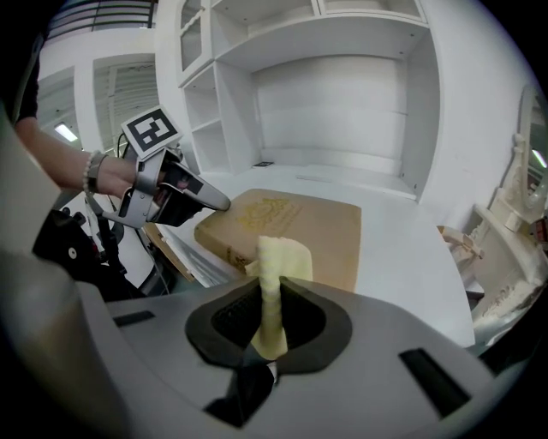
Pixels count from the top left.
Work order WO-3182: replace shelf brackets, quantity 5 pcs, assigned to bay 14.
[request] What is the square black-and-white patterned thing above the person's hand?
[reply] It is a printed visual marker, the kind used for tracking, mounted on the hand-held device.
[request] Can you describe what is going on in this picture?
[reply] A gripper holds a pale yellow cloth in front of a brown box-like object on a white desk with shelves, while a person's hand works another gripper device at the left.
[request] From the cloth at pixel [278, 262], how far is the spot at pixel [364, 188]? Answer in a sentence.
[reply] They're about 0.395 m apart.
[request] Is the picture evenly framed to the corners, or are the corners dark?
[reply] The corners are dark, as is common with a wide fisheye lens.
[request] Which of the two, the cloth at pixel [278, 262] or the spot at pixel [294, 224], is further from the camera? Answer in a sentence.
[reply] The farther one is the spot at pixel [294, 224].
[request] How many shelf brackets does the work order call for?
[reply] The work order calls for 5 pcs.
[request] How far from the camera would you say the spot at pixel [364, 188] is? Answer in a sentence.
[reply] I'd estimate 0.351 m.
